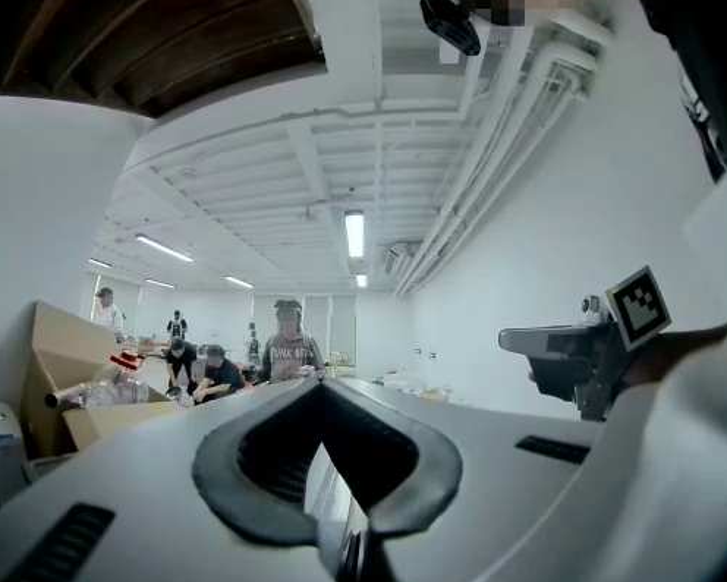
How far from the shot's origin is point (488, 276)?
2.150 m

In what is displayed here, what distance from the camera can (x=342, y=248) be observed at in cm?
322.6

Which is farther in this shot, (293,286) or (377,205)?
(293,286)

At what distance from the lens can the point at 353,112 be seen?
1025 millimetres

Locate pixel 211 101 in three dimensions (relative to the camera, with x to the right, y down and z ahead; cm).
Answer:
(-82.0, -108.1, 79.8)

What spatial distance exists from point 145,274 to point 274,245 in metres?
3.051

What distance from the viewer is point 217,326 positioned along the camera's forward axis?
3.923 metres

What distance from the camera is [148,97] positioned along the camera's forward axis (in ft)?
1.948

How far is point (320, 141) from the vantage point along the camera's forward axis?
4.875ft

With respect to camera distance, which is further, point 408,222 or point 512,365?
point 408,222

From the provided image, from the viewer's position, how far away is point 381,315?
478.6 cm

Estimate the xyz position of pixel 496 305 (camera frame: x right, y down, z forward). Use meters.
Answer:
(1.281, 0.154, 2.041)

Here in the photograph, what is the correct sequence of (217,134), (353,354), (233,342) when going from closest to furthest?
(217,134) < (233,342) < (353,354)

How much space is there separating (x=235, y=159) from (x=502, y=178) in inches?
86.46

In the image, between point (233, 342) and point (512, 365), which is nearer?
point (512, 365)

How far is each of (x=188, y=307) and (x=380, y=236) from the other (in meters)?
4.247

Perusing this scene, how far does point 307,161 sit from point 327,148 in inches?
11.37

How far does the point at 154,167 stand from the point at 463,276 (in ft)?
12.016

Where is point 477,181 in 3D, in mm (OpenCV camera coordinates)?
(881, -800, 1497)

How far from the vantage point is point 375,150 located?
134.0 centimetres

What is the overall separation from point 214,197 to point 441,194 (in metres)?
2.495

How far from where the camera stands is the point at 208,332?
3874 millimetres

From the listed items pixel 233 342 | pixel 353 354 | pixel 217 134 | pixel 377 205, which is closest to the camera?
pixel 217 134
